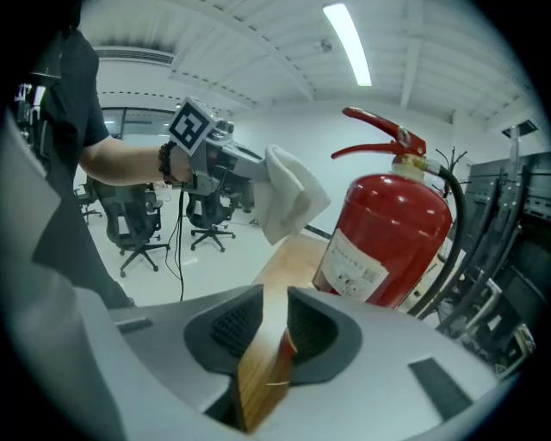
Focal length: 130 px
What depth does the camera see point (309, 296) at?
Answer:
Roughly 0.08 meters from the viewpoint.
depth of point (341, 183) relative to point (220, 135), how much more
Answer:
The gap is 1.93 meters.
Can you tell how far point (331, 227) is from the camera?
Answer:
The camera is 2.40 meters from point (331, 227).
Distance, point (250, 248) to point (220, 135)?
Answer:
~1.78 meters
How far does the camera sit from point (269, 107)?
Answer:
Depth: 2.64 meters.
From where this photo was taken, how far away is point (250, 114)?
Answer:
The camera is 2.99 meters from point (250, 114).
